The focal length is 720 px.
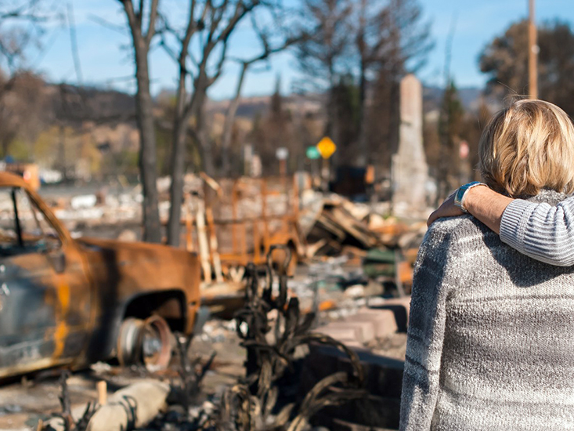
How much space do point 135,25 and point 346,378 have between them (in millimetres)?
6336

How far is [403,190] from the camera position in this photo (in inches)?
1215

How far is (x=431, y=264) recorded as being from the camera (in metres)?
1.92

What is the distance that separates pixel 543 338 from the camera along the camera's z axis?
5.89ft

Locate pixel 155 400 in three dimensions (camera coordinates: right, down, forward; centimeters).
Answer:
(-91, 128, 504)

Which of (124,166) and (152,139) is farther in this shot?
(124,166)

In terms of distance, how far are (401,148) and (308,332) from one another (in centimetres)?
2657

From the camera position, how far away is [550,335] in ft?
5.88

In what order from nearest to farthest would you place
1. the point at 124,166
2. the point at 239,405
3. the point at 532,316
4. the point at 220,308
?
the point at 532,316 < the point at 239,405 < the point at 220,308 < the point at 124,166

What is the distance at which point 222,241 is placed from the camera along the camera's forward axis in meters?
11.4

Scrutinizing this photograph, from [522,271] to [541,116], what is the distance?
408 millimetres

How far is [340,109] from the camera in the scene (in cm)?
5447

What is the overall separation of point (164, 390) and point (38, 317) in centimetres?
107

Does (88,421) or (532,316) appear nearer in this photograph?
(532,316)

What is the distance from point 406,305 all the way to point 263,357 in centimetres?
250

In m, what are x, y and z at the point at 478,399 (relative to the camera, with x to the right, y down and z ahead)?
(0.49, 0.47, 1.83)

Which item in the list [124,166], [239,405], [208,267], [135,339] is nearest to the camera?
[239,405]

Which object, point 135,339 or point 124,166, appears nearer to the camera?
point 135,339

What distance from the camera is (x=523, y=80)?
48233mm

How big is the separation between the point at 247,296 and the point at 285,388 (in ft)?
4.62

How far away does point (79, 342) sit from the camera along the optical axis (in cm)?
569

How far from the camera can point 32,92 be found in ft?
85.9

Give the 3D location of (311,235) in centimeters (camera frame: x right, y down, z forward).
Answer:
(51, 42, 1510)
